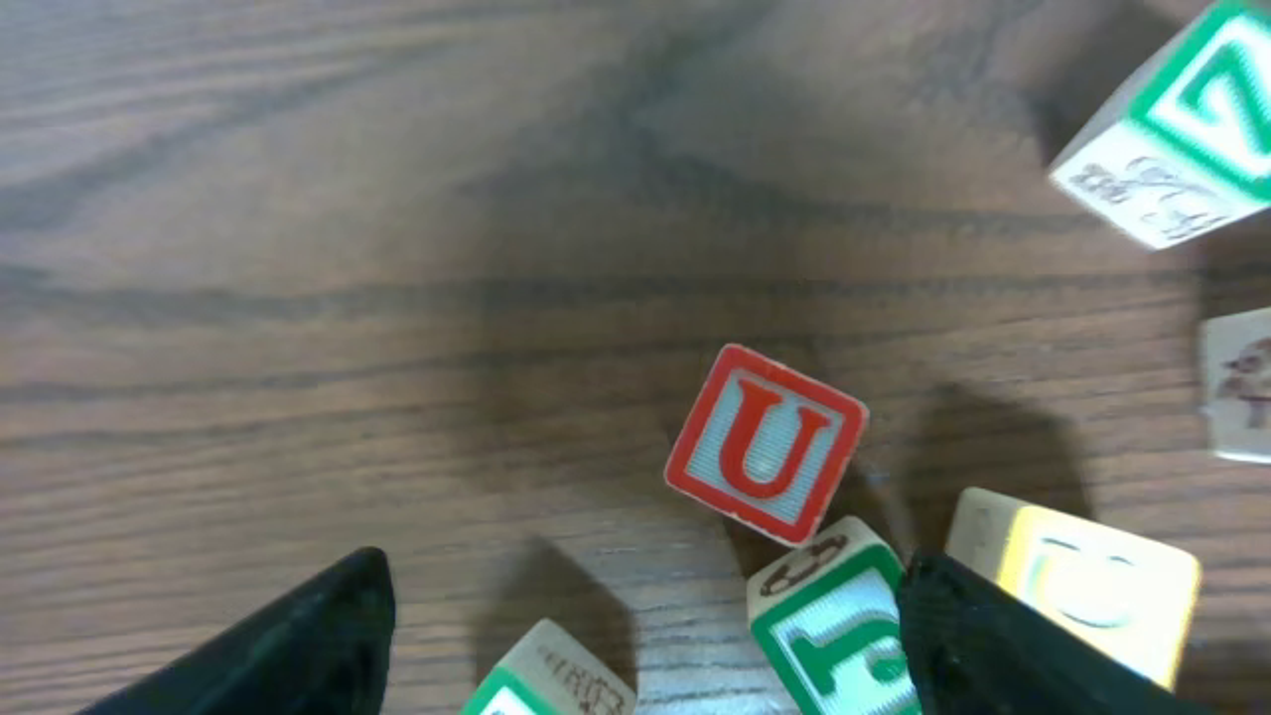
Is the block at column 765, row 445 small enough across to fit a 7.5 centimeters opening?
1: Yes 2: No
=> 1
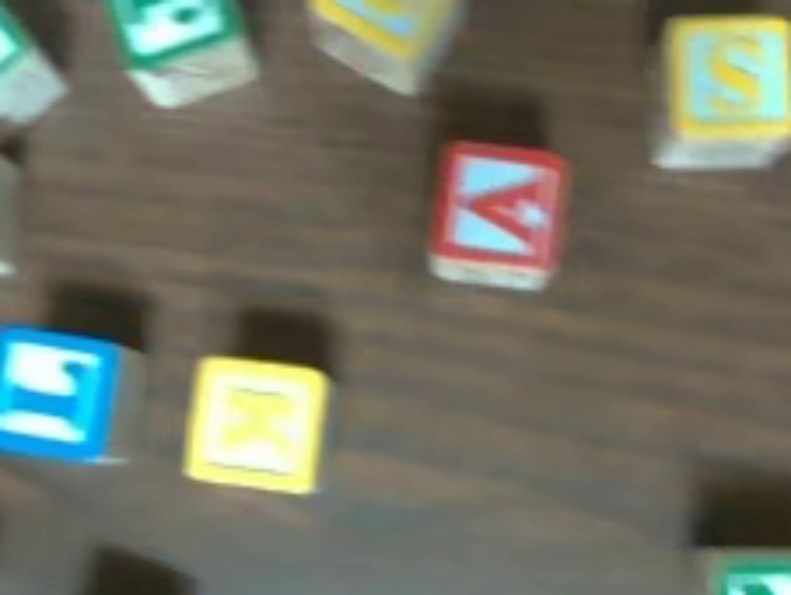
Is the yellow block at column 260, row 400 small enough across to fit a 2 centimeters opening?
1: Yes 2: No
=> 2
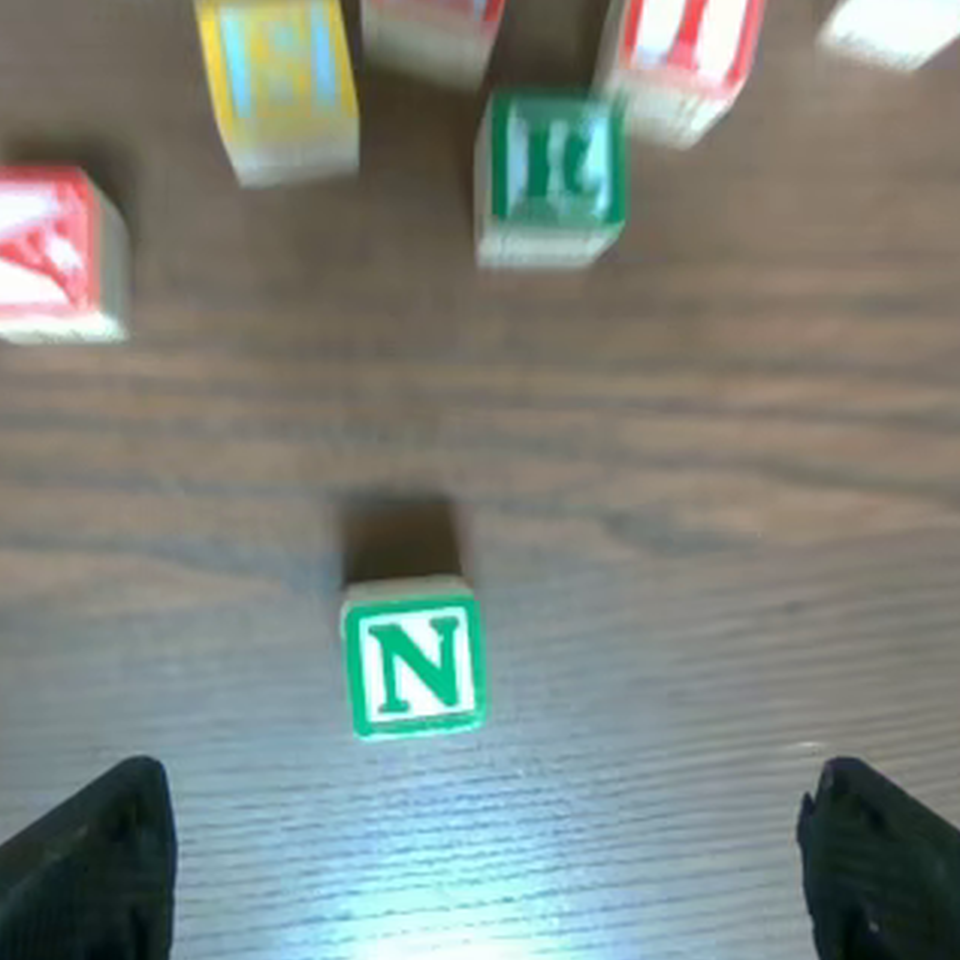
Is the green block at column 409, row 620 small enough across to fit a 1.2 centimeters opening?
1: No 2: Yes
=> 1
